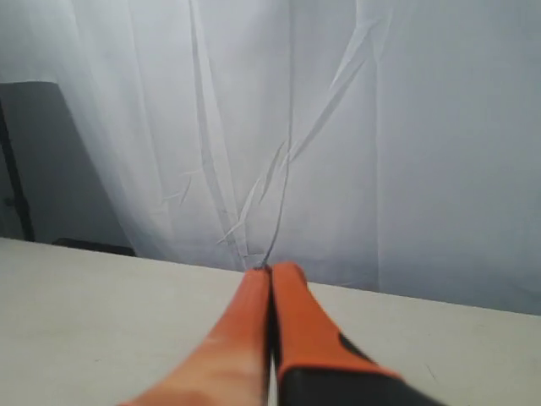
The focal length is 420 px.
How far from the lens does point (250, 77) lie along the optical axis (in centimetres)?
64.9

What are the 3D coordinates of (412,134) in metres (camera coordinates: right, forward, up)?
(0.203, 0.591, 0.073)

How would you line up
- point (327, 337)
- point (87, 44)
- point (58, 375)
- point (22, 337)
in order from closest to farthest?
point (327, 337), point (58, 375), point (22, 337), point (87, 44)

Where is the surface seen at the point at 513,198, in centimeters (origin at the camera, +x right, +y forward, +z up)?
(33.3, 57.3, -1.7)

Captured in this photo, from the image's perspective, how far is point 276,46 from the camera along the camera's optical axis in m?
0.618

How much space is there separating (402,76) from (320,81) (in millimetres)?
115

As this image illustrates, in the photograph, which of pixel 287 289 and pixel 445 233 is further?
pixel 445 233

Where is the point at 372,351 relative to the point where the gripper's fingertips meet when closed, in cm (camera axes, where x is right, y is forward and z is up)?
(13.0, 41.5, -17.8)

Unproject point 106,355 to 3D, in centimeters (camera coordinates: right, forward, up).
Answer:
(-22.0, 56.9, -23.0)

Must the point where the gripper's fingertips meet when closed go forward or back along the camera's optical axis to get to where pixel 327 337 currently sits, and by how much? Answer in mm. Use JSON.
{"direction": "back", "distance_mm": 41}

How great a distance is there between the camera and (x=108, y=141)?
803 mm

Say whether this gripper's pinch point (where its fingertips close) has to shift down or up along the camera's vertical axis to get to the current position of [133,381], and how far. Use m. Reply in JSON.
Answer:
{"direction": "down", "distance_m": 0.210}

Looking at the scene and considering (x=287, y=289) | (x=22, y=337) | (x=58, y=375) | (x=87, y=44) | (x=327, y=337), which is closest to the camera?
(x=327, y=337)

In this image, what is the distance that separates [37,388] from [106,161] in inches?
16.80

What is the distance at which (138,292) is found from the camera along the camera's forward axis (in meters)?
0.702

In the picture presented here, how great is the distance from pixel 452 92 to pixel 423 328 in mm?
318

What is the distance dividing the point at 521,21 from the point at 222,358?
22.51 inches

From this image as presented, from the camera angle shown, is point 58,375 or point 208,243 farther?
point 208,243

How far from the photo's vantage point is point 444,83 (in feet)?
1.821

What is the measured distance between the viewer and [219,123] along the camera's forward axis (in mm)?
698

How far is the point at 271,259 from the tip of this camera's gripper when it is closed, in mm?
644

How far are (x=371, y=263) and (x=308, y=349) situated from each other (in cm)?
64.1

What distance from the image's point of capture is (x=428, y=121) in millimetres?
578

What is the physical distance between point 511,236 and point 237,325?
617 millimetres

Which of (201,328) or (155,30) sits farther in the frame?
(155,30)

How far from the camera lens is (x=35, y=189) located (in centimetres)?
94.2

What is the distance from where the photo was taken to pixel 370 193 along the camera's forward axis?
64.4cm
